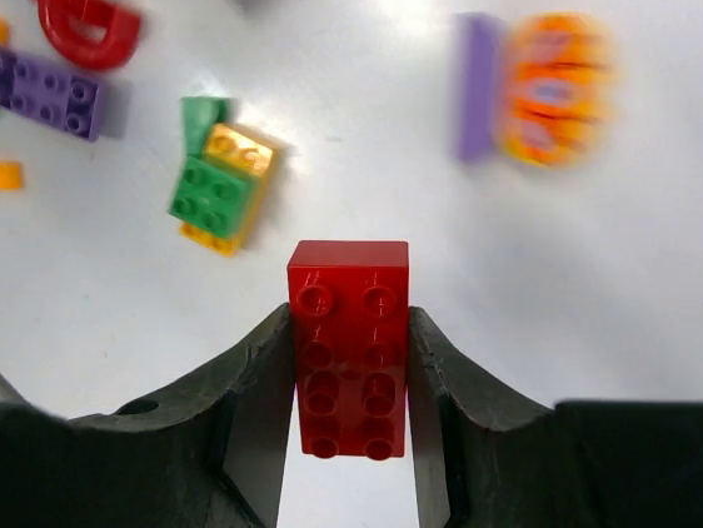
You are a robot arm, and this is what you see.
### Determine whether the red two-by-four brick @ (349, 334) is positioned at a distance of less than 10cm from the camera. True or false?
False

### What distance separates point (669, 46) from the camera in centimetres? A rough figure will do.
21cm

### Work out how far point (155, 68) is from the camera's viewpoint. [centimetres] A rough figure will do.
26cm

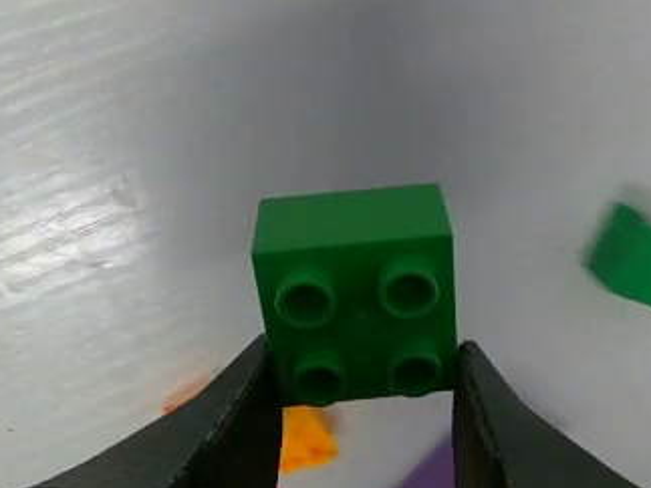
### Determine whether the green four-stud lego @ (353, 289) is positioned at a distance of less than 20cm from the camera. True or false?
True

### What distance separates point (152, 323) from the camera in centimetres? A rough figure will do.
19cm

### Work out how far point (39, 79) is from the camera's viewpoint. [centimetres] A rough figure will do.
16cm

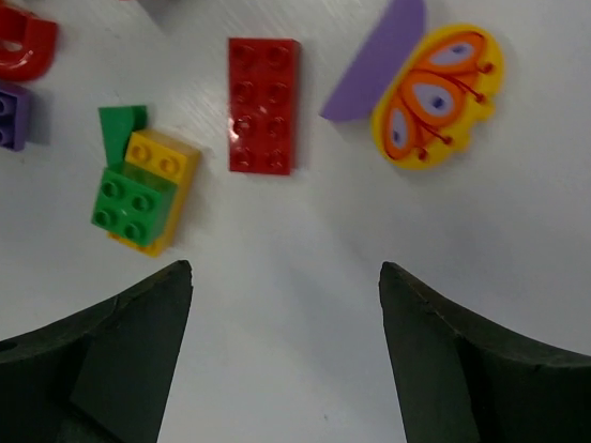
### Determine whether the red brick @ (263, 105) is positioned at a distance of less than 15cm from the camera. True or false?
False

### What distance separates point (297, 400) from the camera in centimetres? A rough figure will do.
28cm

### Work out how far point (581, 162) is from the camera's viewpoint. [centimetres] A rough figure will do.
20cm

